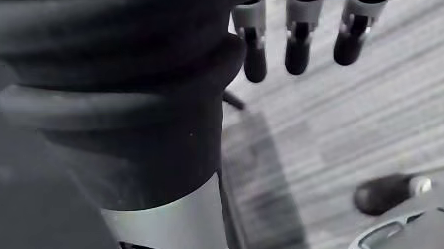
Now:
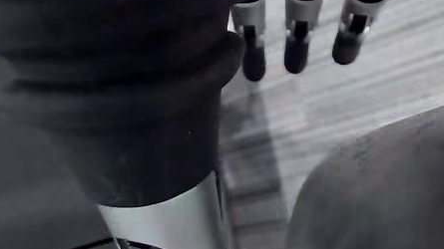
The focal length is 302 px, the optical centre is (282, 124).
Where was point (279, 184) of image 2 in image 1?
[303, 234]
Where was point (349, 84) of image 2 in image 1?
[364, 118]
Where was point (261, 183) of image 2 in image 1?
[282, 235]
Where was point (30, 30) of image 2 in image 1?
on the gripper
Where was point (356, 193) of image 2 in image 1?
moved
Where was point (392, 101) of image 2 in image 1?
[412, 130]
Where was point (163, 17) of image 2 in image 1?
on the gripper
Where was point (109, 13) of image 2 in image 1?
on the gripper
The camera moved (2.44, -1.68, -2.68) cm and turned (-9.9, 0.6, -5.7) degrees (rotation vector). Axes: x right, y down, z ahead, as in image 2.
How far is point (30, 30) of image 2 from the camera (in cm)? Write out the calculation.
Same point in image 1: it moves with the camera, so can't triangulate
Depth ≈ 4.1 cm
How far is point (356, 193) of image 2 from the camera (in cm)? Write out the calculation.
Same point in image 1: it moved, so can't triangulate
Depth ≈ 7.7 cm
